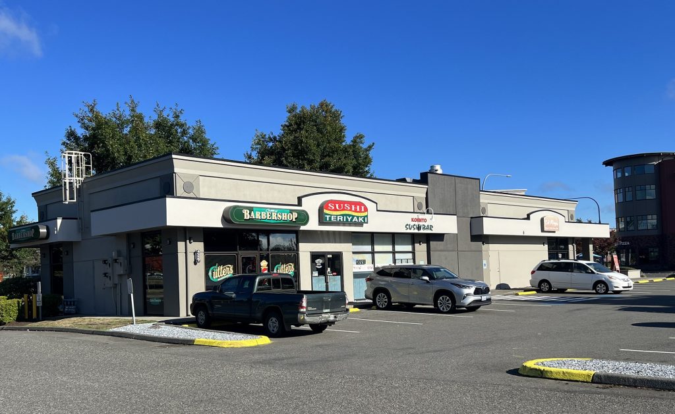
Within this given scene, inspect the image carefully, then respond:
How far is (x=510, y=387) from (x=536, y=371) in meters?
1.00

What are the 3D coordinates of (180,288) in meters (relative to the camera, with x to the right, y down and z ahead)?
(-5.40, 2.82, 21.59)

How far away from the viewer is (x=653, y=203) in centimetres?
7238

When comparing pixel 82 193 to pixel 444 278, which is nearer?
pixel 444 278

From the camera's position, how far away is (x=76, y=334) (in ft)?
64.1

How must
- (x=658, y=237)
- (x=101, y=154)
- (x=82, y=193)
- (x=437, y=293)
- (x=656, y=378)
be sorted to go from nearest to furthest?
(x=656, y=378)
(x=437, y=293)
(x=82, y=193)
(x=101, y=154)
(x=658, y=237)

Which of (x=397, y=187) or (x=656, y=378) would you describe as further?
(x=397, y=187)

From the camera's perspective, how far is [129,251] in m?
24.3

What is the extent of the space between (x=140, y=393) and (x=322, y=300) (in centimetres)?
792

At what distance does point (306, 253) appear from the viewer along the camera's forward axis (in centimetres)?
2561

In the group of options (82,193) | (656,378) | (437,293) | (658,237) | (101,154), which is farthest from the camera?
(658,237)

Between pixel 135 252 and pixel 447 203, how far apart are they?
1590 cm

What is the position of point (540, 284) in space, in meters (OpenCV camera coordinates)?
(10.09, 3.86, 31.06)

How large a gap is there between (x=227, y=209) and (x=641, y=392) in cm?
1602

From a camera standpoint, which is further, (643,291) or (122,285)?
(643,291)

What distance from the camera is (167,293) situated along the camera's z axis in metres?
22.1

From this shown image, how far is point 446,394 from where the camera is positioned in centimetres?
866

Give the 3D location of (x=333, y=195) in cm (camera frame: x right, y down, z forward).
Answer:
(-18, -49, 2602)

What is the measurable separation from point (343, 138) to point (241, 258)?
103 feet

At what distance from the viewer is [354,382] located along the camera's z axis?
9805 millimetres

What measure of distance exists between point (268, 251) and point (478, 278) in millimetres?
13593

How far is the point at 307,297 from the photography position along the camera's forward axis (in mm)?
16500

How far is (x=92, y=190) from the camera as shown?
2652cm
